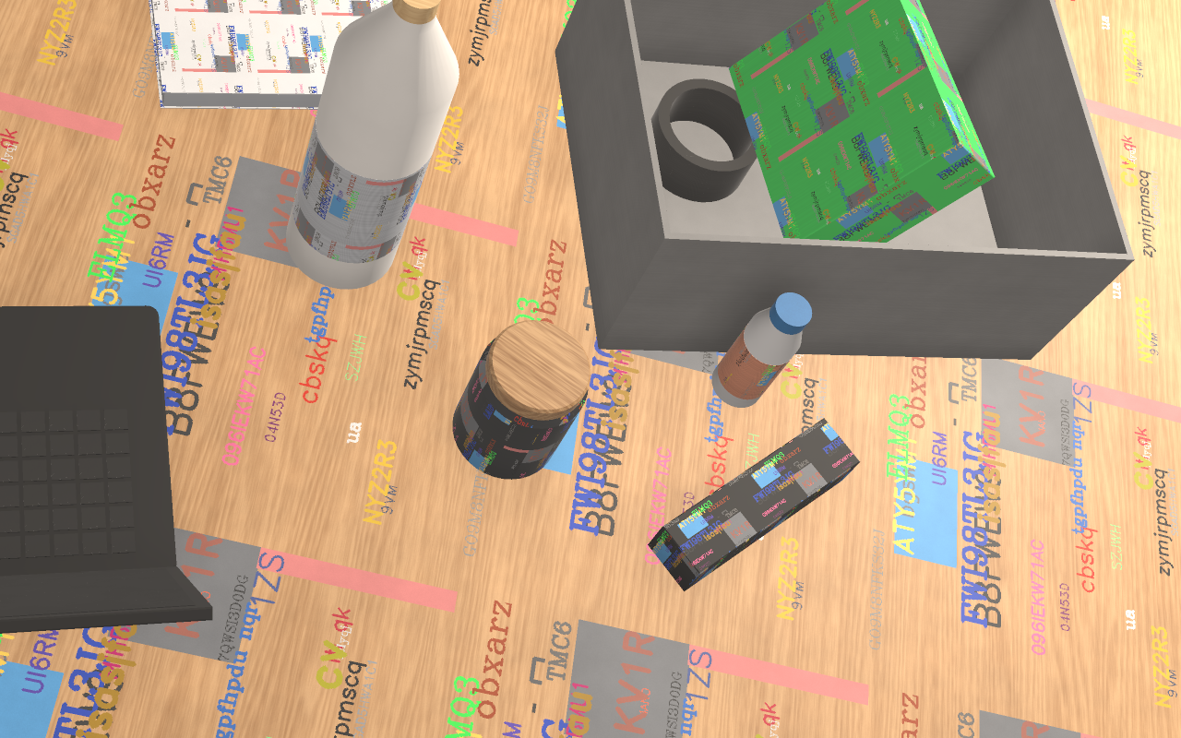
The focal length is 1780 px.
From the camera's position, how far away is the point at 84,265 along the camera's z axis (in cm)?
134.6

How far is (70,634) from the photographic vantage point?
1.211 m

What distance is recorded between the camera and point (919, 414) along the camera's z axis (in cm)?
150.2

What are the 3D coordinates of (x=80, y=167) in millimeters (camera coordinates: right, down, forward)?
(-396, -157, 1384)

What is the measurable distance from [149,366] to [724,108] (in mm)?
554

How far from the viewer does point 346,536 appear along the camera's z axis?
1302 millimetres

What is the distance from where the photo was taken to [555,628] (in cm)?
131.5

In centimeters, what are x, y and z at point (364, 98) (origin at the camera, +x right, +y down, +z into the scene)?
(-15.2, -18.2, 119.9)

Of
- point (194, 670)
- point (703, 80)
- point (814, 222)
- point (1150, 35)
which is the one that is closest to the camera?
point (194, 670)

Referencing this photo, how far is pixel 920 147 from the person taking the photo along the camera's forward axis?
4.504ft

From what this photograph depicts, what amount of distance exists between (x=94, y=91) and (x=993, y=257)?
723mm

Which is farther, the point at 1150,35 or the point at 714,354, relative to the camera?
the point at 1150,35

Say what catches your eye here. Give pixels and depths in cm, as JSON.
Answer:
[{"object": "jar", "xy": [521, 399], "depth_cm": 126.6}, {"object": "box", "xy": [752, 504], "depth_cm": 137.0}]

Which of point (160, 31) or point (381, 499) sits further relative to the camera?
point (160, 31)

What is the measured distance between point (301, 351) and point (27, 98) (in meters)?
0.301

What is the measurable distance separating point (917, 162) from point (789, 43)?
196mm

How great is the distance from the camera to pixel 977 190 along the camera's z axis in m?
1.638

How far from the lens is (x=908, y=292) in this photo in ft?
4.669
